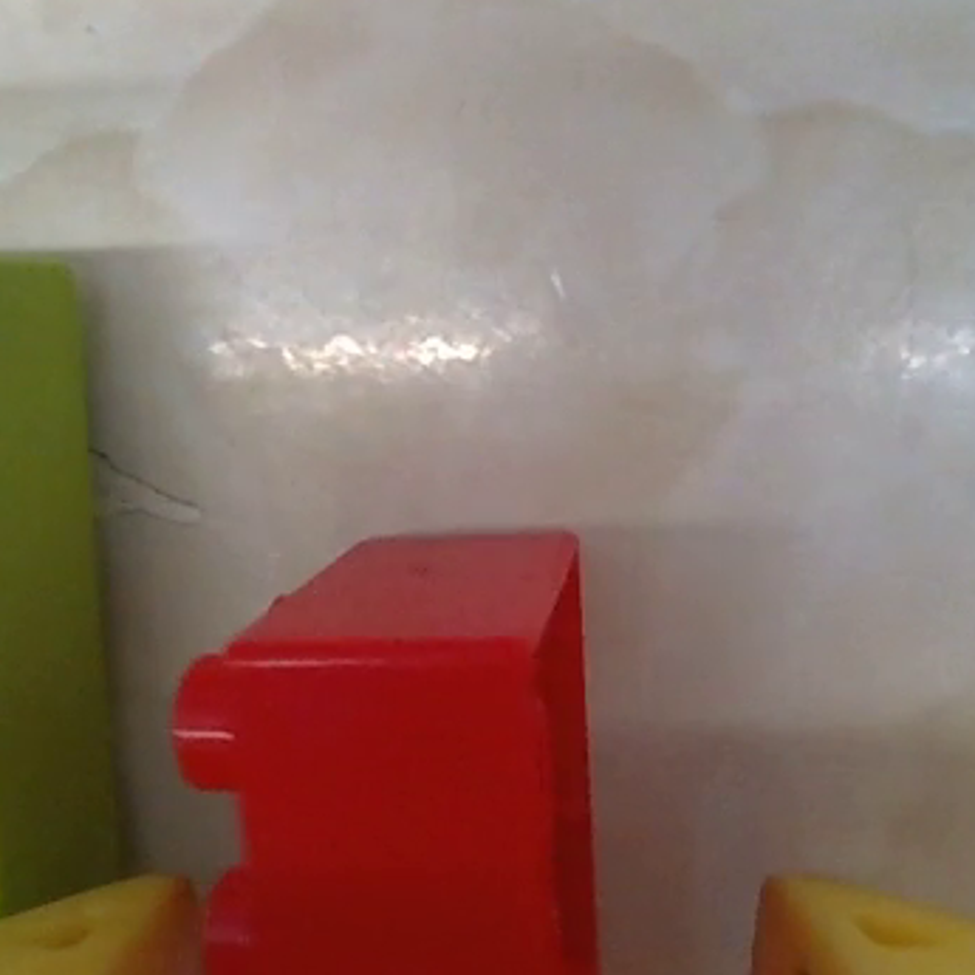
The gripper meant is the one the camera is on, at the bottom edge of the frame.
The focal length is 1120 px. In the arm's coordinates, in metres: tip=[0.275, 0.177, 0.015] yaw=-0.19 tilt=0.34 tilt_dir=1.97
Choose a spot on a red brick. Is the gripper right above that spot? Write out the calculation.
Red brick: pixel (402, 840)
Spot straight below the gripper: (479, 932)
Gap right in the picture ≈ -0.001 m
Gap up in the picture ≈ 0.019 m
Picture right, in the arm's axes = (cos(yaw), sin(yaw)) = (cos(-0.19), sin(-0.19)) = (0.982, -0.189)
Picture up, in the arm's axes = (-sin(yaw), cos(yaw)) = (0.189, 0.982)
Move = gap right · picture right + gap up · picture up = -0.001 · (0.982, -0.189) + 0.019 · (0.189, 0.982) = (0.003, 0.019) m
New position = tip + move = (0.275, 0.177) + (0.003, 0.019) = (0.278, 0.196) m
Length of the move = √(0.003² + 0.019²) = 0.019 m
Lined up (within 0.02 m)? 0.019 < 0.02, so yes
